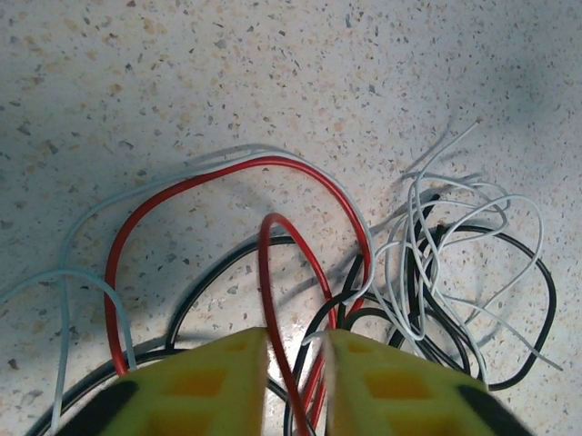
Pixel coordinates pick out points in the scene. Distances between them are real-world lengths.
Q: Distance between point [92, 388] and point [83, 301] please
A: around 29 mm
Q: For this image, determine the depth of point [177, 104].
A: around 128 mm
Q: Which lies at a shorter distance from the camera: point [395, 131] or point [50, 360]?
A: point [50, 360]
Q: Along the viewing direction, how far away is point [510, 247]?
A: around 208 mm
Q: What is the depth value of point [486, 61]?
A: around 198 mm
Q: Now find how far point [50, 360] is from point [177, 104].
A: around 96 mm
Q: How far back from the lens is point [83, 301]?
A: around 116 mm
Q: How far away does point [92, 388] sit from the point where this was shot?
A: around 117 mm
